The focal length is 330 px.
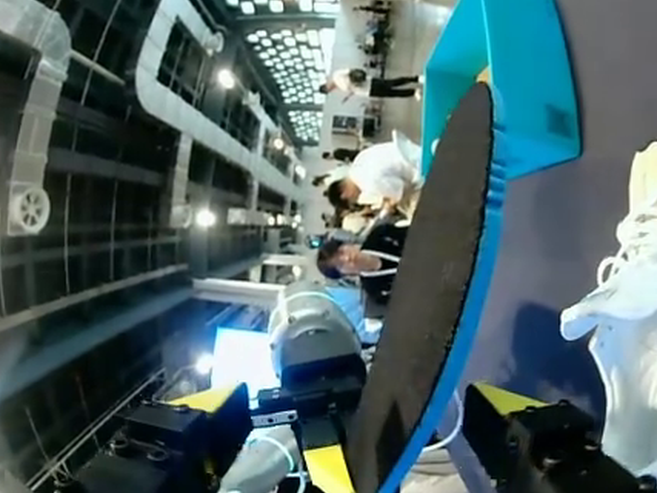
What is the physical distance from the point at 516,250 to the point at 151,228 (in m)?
6.72

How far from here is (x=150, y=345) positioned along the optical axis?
226.51 inches

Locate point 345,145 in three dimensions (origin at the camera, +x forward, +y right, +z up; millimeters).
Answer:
(6844, 342, 2208)

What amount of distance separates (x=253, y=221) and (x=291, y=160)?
177.8 centimetres

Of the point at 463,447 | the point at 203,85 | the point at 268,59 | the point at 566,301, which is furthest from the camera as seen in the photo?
the point at 268,59

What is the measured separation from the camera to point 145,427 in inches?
2.61

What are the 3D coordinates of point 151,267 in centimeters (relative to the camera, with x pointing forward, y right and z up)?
(603.2, -370.2, -37.3)

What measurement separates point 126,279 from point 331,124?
17.415 ft

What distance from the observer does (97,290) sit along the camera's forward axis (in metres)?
4.51

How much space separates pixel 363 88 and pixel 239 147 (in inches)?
168.92

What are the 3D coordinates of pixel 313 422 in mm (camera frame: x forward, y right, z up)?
(199, -13, -121)

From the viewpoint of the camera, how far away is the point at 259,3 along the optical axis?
18.920 ft

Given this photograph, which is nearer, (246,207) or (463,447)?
(463,447)

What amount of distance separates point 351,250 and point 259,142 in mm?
7186

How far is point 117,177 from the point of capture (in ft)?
15.71

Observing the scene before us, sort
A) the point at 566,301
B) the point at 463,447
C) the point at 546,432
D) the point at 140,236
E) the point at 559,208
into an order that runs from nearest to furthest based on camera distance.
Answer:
the point at 546,432 < the point at 566,301 < the point at 559,208 < the point at 463,447 < the point at 140,236

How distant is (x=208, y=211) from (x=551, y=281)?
7.58 metres

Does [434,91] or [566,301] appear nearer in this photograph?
[566,301]

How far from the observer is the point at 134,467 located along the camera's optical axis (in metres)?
0.05

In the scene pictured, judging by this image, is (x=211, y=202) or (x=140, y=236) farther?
(x=211, y=202)

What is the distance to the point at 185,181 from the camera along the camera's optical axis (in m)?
6.43

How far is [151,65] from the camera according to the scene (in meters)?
4.62

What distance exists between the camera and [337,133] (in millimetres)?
6859
